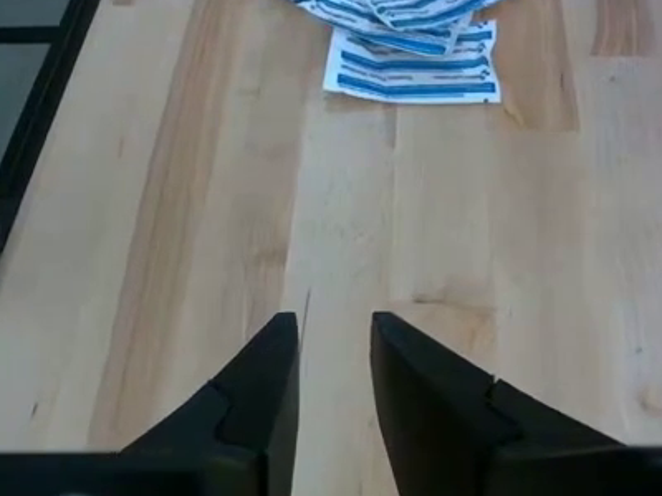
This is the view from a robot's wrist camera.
Between the spot at <169, 76> and the spot at <212, 245>, the lens is nearest to the spot at <212, 245>.
The spot at <556, 296> sits twenty-three centimetres from the camera.
The spot at <465, 250> has a depth from the camera of twenty-four centimetres.
The spot at <527, 245> sits twenty-four centimetres from the camera.
